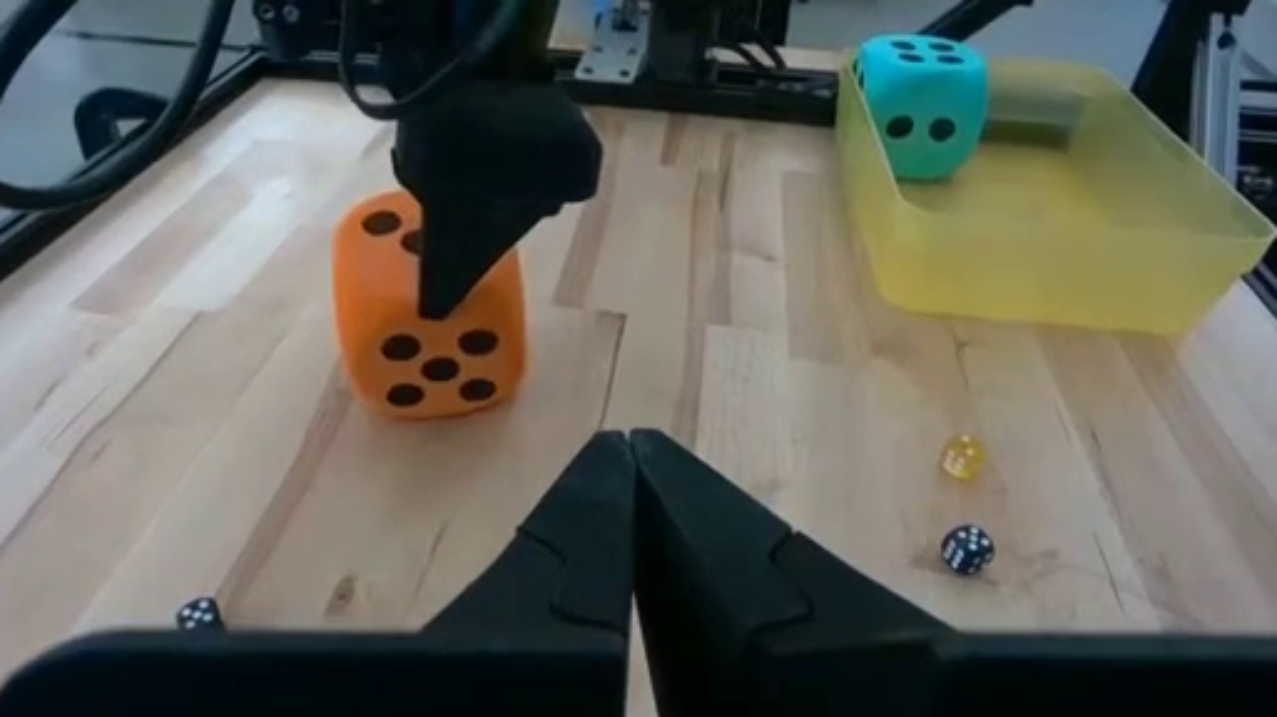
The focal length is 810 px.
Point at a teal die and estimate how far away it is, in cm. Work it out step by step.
Position in the image: (917, 73)
Endpoints: (922, 36), (922, 178)
Size in pixels = 178 − 36 = 142 px
True size ≈ 9.7 cm
Depth = focal length × true size / size in pixels = 810 × 9.7 / 142 = 55.3 cm
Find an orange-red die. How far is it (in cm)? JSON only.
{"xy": [431, 369], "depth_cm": 35.8}
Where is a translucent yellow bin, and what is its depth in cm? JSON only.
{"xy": [1084, 232], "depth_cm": 40.4}
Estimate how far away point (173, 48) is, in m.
3.330
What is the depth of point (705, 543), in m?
0.073
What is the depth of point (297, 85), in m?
0.698
